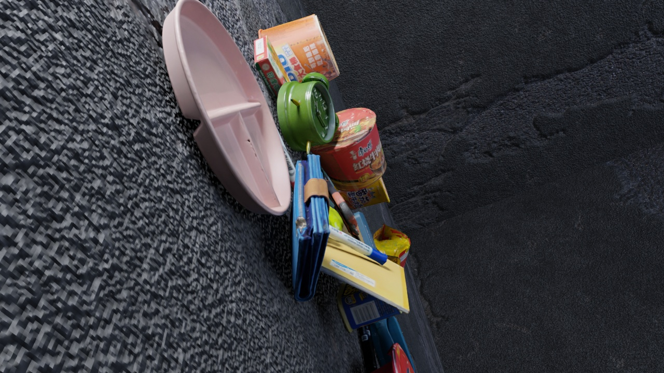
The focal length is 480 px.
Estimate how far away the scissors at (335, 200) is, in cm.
80.5
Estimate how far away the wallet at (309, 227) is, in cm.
51.9
